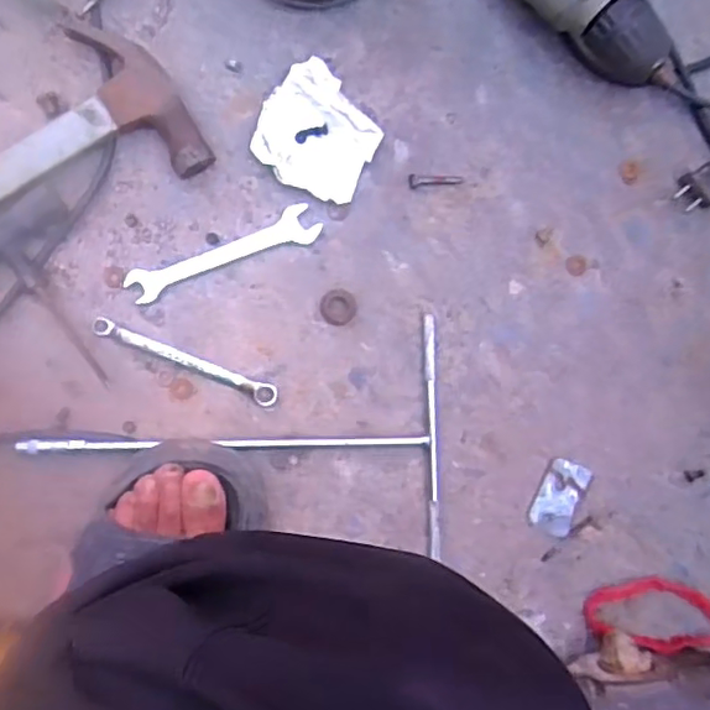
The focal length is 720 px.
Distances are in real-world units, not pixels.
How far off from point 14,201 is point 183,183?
0.115 m

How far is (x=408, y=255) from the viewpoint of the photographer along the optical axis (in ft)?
1.720

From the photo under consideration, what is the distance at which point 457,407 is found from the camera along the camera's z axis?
0.523 meters

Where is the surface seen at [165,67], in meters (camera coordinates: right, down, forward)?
(-0.134, -0.203, 0.508)

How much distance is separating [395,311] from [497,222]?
10.0 centimetres

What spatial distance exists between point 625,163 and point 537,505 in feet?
0.847

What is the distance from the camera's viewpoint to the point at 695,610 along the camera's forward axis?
1.740 ft

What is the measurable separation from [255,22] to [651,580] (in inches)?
19.47

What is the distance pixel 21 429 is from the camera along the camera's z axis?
51.4 centimetres

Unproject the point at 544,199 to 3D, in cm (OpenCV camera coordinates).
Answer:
(13.9, -11.3, 52.6)

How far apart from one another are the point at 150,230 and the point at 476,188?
0.781ft

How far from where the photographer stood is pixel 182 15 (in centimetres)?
51.9

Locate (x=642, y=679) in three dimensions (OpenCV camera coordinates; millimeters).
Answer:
(193, 218, 483)

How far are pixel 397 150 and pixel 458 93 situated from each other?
0.062m

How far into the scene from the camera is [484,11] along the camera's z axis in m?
0.526

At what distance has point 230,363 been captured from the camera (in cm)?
51.9

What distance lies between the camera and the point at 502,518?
0.525 metres

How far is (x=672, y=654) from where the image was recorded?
0.520 meters
